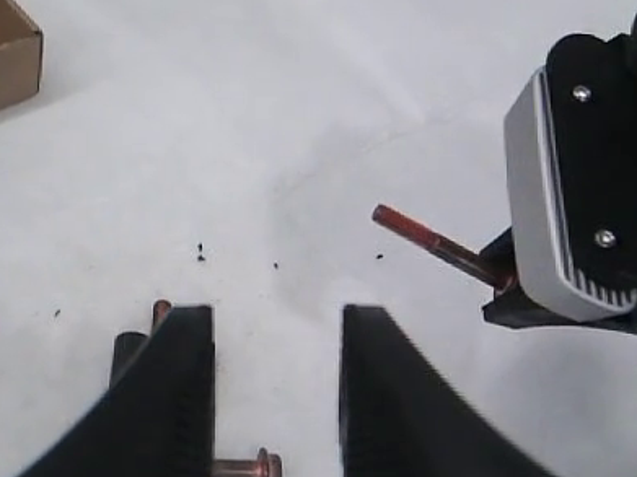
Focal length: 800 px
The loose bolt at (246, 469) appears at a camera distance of 0.373 m.
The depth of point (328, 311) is 0.437 m.
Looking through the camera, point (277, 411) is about 0.399 m away.
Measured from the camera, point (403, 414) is 0.088 m away.
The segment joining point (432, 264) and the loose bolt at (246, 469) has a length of 0.168 m.
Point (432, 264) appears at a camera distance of 0.477 m.
